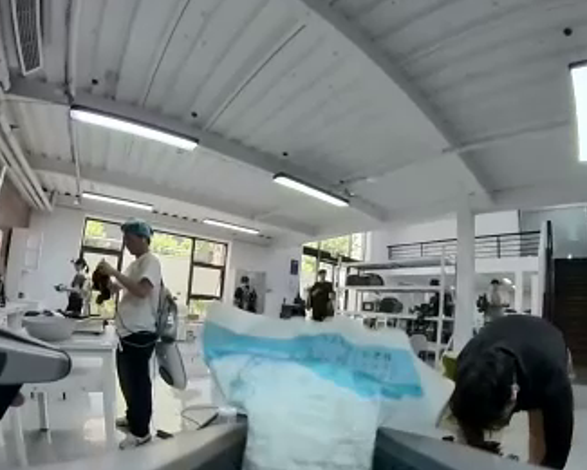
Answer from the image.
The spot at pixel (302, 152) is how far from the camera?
It's 3311 millimetres away.

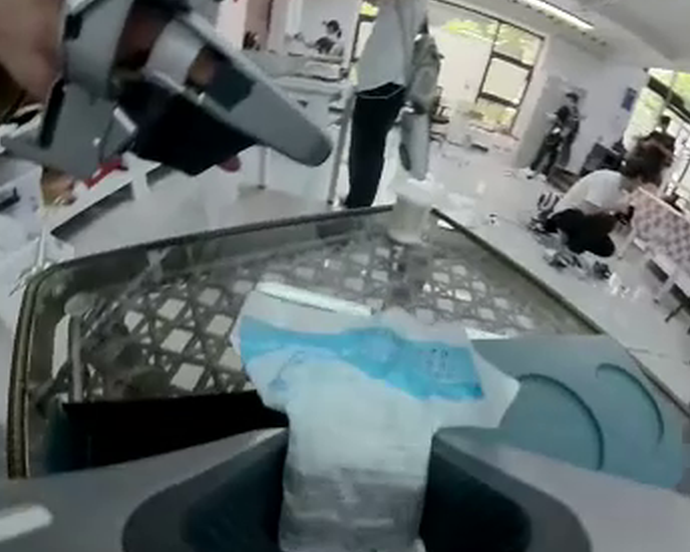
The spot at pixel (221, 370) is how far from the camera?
It's 249 millimetres away.

